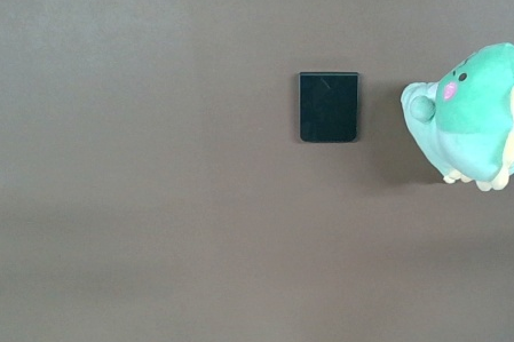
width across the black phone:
74mm
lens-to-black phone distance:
551mm
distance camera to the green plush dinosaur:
389mm
